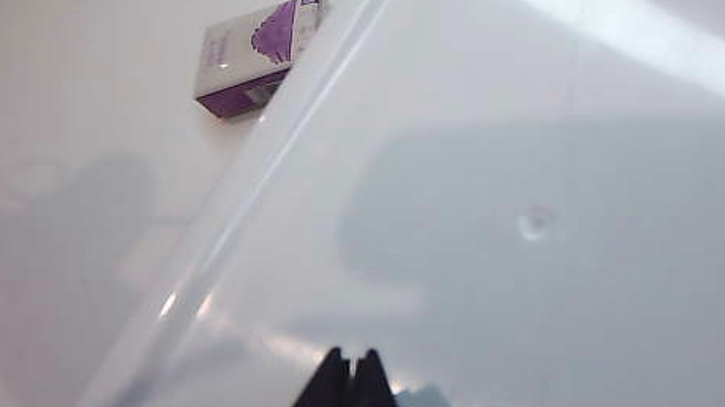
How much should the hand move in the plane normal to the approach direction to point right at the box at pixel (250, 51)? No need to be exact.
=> You'd move 4 in to the left and 4 in down.
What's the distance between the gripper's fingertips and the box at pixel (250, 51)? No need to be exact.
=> Around 12 in, I'd say.
